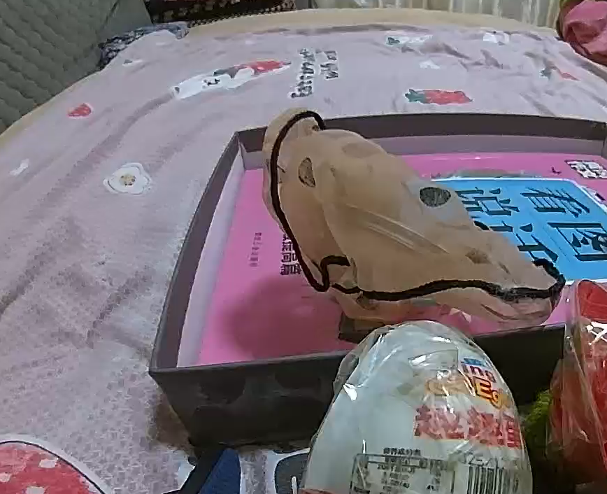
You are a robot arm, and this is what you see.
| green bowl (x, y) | not visible |
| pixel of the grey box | [254, 389] |
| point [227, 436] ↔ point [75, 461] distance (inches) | 2.2 |
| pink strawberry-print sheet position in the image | [31, 277] |
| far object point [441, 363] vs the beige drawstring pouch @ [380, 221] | beige drawstring pouch @ [380, 221] |
